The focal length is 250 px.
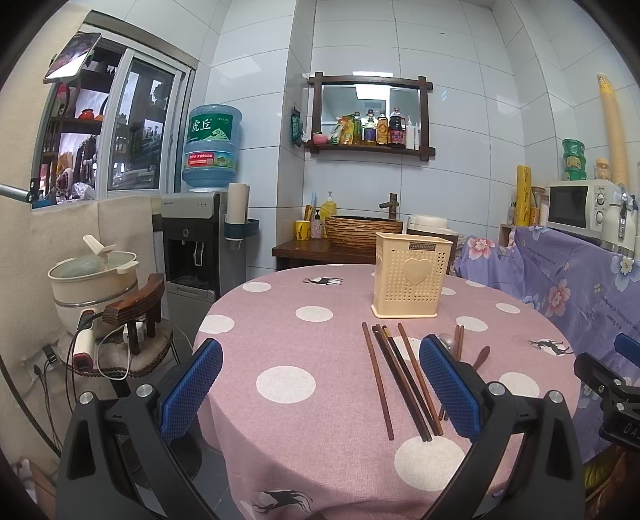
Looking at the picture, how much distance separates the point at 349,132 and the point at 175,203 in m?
0.998

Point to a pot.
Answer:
(96,276)

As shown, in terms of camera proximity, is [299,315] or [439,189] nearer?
[299,315]

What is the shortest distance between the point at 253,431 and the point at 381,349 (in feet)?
0.738

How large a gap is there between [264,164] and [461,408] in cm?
119.8

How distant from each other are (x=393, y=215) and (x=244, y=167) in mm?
846

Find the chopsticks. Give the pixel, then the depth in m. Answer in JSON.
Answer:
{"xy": [400, 380], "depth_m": 0.274}

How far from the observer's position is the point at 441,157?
4.091 feet

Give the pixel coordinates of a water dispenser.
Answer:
(200, 244)

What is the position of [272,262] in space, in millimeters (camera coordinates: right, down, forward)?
(-237, -28, 1194)

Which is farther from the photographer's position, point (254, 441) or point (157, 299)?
point (157, 299)

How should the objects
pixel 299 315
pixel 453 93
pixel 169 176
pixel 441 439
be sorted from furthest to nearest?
pixel 453 93, pixel 169 176, pixel 299 315, pixel 441 439

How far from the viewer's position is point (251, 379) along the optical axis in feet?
0.888

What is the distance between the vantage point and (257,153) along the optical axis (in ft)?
3.526

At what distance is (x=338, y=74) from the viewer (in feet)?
4.039

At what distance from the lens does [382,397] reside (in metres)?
0.251

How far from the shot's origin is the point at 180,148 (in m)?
0.996

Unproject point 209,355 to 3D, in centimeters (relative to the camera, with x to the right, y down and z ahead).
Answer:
(-4.8, 3.7, 9.2)

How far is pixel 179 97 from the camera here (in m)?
0.883

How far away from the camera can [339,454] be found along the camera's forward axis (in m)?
0.174
